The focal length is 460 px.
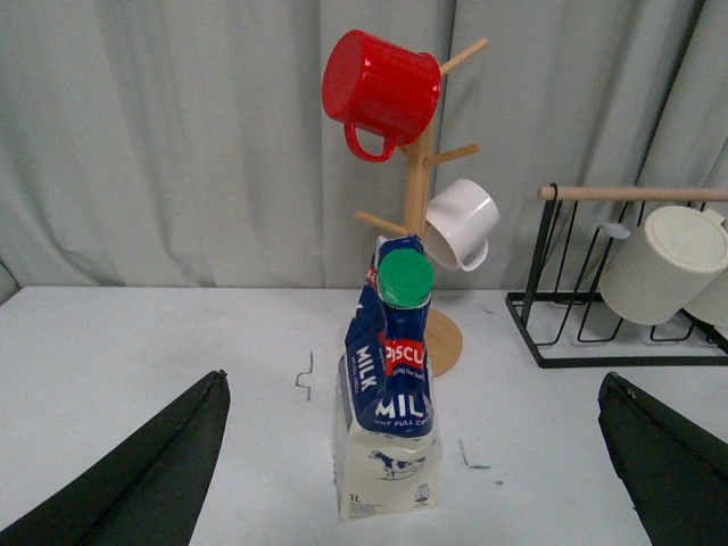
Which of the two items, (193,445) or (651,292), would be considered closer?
(193,445)

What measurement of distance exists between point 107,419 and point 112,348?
109mm

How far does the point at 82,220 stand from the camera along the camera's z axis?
1.753ft

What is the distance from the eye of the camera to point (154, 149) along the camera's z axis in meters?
0.481

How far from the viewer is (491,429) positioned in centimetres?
41.6

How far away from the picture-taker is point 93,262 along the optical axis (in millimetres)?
580

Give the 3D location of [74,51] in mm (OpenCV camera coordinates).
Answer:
(-268, -212, 417)

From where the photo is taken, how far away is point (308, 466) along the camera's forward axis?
0.377 metres

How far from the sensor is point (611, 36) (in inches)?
17.06

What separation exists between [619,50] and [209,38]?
1.284ft

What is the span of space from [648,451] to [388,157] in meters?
0.318

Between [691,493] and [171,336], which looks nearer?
[691,493]

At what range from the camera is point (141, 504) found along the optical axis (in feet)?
0.226

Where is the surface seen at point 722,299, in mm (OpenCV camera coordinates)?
(351, 19, 440)

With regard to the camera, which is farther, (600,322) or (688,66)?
(600,322)

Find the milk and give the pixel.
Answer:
[386, 398]

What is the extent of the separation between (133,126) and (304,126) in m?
0.174

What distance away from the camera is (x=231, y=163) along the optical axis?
0.482 meters
